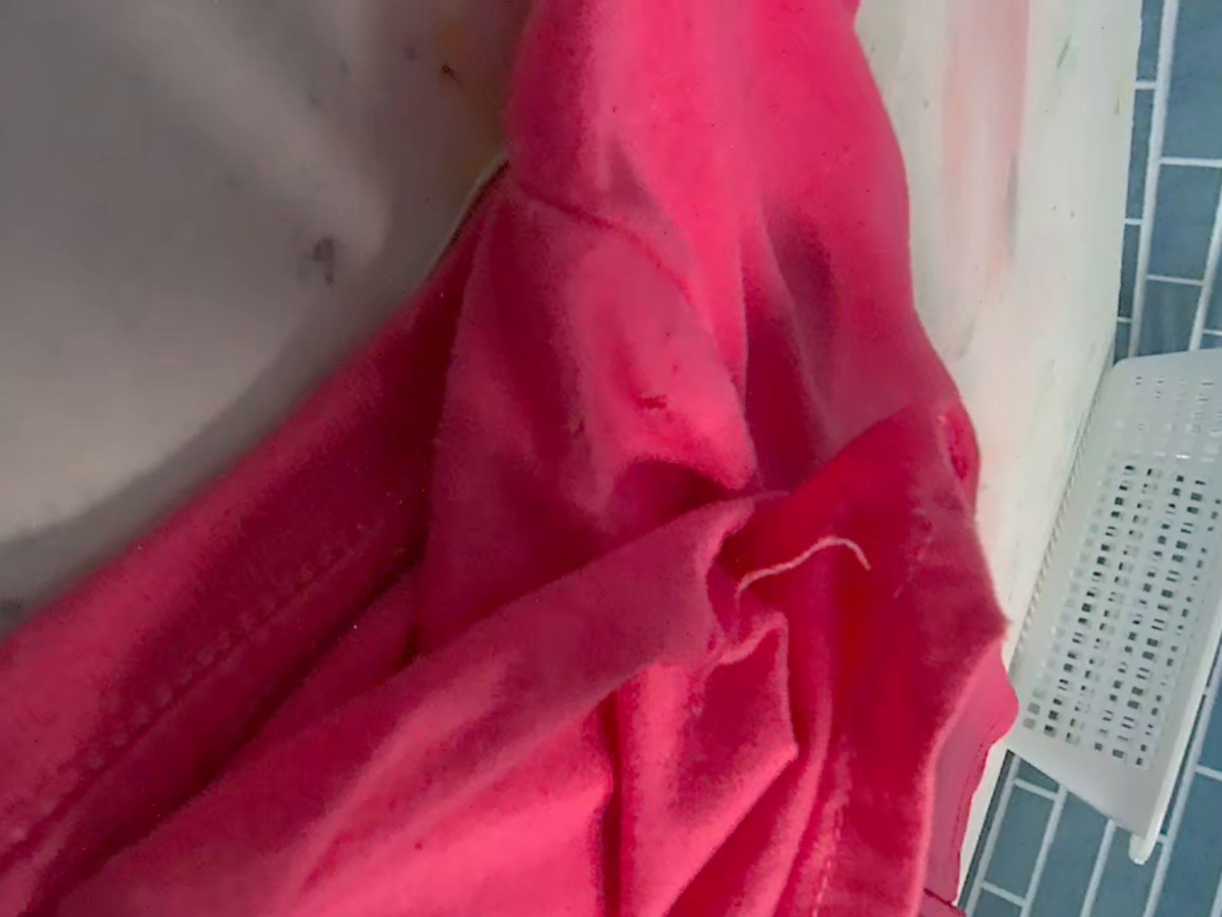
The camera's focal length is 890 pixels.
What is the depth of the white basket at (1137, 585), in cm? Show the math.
True size ≈ 30.4 cm
Edge pixels: (1074, 793), (1209, 350)
Size in pixels = sqrt((1209 - 1074)^2 + (793 - 350)^2) = 463 px
Distance from the camera = focal length * true size / size in pixels = 890 * 30.4 / 463 = 58.4 cm
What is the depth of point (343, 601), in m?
0.099
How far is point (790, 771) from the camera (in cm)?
12.6
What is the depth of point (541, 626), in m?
0.100
